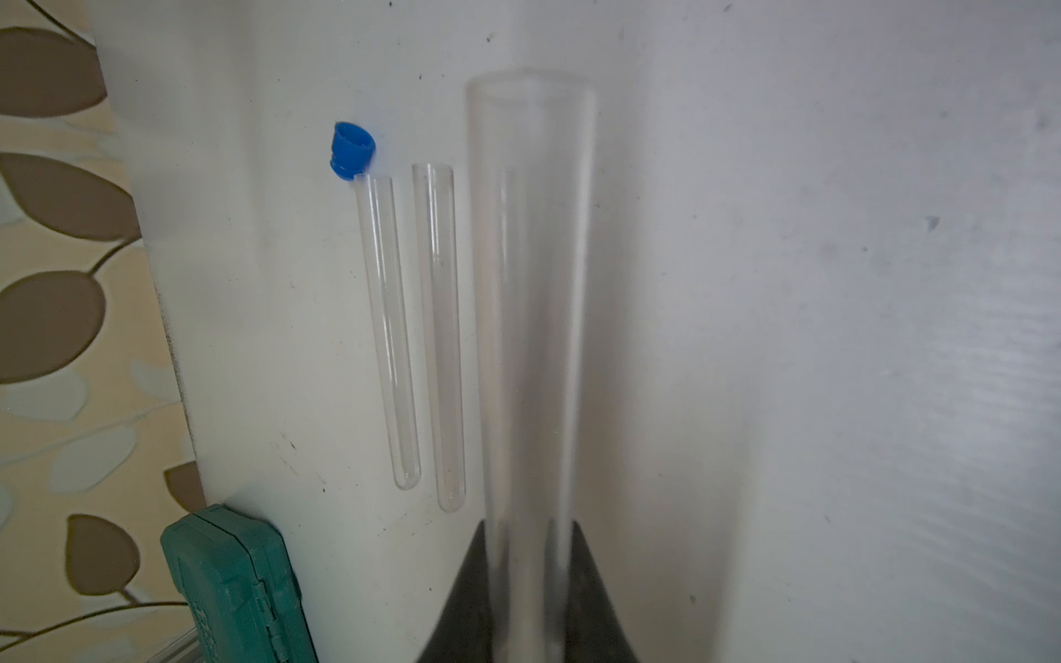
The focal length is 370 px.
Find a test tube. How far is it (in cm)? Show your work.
Position in the image: (373, 187)
Edge pixels: (371, 175), (413, 485)
Span in the image = sqrt((413 - 371)^2 + (485 - 175)^2) = 313 px
Physical span: about 15.4 cm
Distance from the camera = focal length * physical span / span in the image = 370 * 15.4 / 313 = 18.2 cm
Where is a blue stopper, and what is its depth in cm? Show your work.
Position in the image: (351, 141)
Edge pixels: (331, 148), (372, 155)
Span in the image = sqrt((372 - 331)^2 + (155 - 148)^2) = 42 px
Physical span: about 1.8 cm
Distance from the camera = focal length * physical span / span in the image = 370 * 1.8 / 42 = 15.9 cm
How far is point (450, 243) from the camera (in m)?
0.156
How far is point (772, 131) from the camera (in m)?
0.090
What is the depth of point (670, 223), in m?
0.107
